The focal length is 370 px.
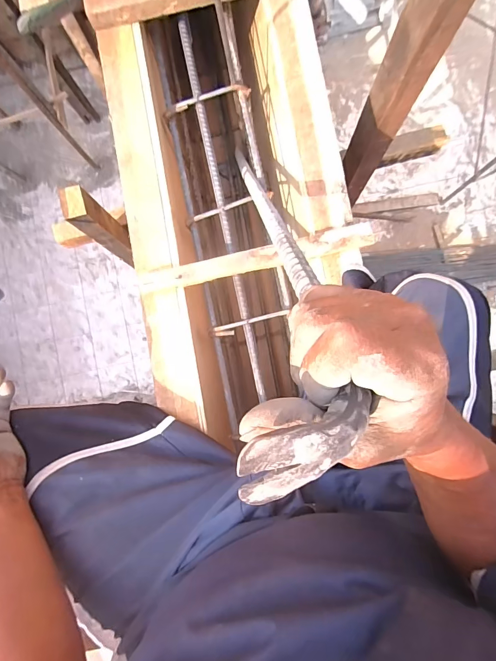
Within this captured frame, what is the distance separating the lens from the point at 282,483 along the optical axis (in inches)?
5.94

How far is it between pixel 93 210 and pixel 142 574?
0.66 metres

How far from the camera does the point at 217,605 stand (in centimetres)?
27.5

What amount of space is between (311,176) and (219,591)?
1.690ft

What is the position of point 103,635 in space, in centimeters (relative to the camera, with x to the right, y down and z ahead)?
(-16.1, 34.0, 41.0)

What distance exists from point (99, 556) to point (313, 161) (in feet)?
1.93

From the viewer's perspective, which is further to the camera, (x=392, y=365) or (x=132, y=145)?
(x=132, y=145)

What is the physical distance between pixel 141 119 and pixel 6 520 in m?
0.56

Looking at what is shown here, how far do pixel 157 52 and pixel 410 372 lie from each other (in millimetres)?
712

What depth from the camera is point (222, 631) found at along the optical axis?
0.26m

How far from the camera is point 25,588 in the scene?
0.36m

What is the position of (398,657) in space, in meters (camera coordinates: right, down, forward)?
(0.088, 0.193, 0.217)

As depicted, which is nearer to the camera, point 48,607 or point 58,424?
point 48,607

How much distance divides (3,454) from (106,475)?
0.382ft

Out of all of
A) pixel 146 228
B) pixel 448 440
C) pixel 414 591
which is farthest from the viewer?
pixel 146 228

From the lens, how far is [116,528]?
43.2 centimetres

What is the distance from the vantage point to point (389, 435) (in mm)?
180

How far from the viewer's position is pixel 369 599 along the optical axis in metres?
0.26

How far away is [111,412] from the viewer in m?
0.54

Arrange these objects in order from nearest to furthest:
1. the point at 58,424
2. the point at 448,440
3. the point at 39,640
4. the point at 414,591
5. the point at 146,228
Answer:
1. the point at 448,440
2. the point at 414,591
3. the point at 39,640
4. the point at 58,424
5. the point at 146,228

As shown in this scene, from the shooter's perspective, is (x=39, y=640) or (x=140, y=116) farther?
(x=140, y=116)

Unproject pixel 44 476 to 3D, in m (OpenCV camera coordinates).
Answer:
(-0.246, 0.177, 0.446)

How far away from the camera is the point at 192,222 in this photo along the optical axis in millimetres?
603
